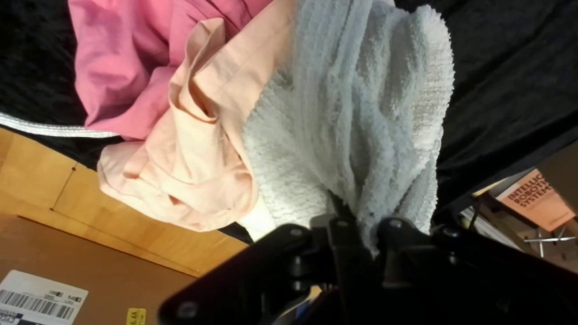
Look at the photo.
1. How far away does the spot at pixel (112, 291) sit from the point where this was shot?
50.5 centimetres
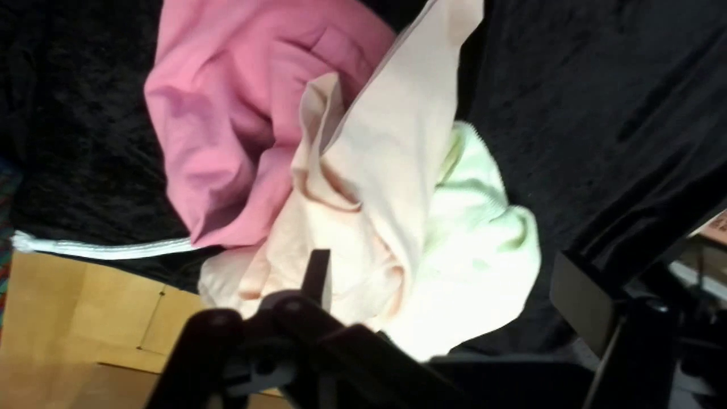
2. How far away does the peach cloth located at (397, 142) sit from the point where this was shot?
25.7 centimetres
